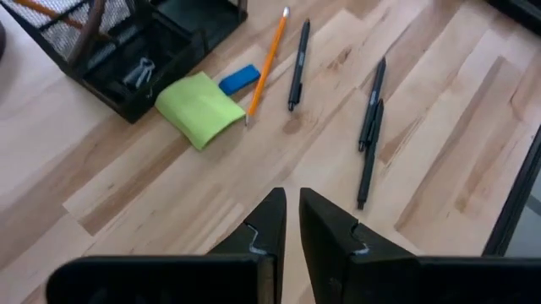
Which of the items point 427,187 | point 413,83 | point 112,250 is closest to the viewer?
point 112,250

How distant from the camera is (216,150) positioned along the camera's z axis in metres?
0.294

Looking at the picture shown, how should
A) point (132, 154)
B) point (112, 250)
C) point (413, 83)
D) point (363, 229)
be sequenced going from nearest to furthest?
point (363, 229) < point (112, 250) < point (132, 154) < point (413, 83)

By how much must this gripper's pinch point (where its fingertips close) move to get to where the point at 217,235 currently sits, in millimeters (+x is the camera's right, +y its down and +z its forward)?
(-63, 59, 155)

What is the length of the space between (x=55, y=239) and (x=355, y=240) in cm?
28.5

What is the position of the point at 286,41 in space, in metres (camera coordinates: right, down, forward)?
(0.019, -0.148, 0.359)

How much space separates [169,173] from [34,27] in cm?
16.2

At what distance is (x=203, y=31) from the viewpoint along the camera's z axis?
0.966 ft

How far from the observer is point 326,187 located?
297mm

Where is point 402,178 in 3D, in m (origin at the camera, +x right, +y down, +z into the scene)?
(0.150, 0.028, 0.314)

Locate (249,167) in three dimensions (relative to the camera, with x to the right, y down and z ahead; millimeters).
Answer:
(-24, 14, 292)

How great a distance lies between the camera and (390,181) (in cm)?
31.0

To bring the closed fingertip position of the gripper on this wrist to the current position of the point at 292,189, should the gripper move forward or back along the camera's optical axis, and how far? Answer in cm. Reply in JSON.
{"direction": "forward", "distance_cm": 18.1}

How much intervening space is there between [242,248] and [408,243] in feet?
0.925

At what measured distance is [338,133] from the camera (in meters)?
0.322

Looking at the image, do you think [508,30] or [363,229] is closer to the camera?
[363,229]

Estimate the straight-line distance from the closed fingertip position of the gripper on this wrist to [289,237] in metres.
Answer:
0.175

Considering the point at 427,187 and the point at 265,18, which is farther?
the point at 265,18

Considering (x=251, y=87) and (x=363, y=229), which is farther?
(x=251, y=87)

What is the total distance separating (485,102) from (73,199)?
1.675 feet

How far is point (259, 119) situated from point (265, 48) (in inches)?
4.05

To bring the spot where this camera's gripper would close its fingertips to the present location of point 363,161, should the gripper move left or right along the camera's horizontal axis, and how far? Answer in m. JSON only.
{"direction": "right", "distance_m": 0.095}

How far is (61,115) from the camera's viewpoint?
0.932 ft

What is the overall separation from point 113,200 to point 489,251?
39.7 centimetres

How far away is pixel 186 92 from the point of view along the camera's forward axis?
0.300m

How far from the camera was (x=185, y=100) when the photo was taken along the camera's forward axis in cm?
29.5

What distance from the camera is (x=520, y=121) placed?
14.63 inches
